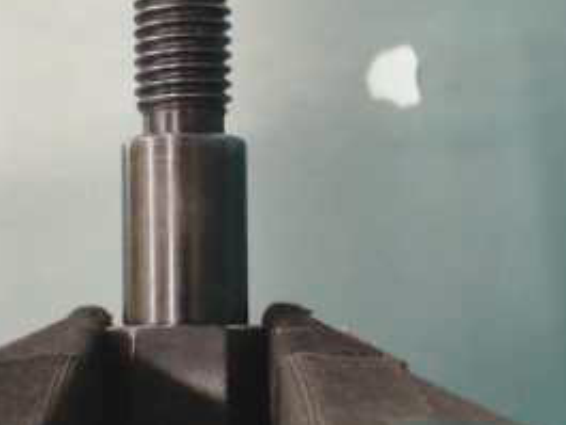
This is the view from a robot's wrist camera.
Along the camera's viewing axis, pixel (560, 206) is 27.9 cm out.
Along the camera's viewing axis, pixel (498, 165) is 28.5 cm out.
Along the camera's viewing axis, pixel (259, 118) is 29.5 cm out.
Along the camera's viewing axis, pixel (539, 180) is 28.3 cm out.
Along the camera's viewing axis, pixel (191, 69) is 16.3 cm out.
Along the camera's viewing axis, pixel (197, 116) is 16.3 cm out.
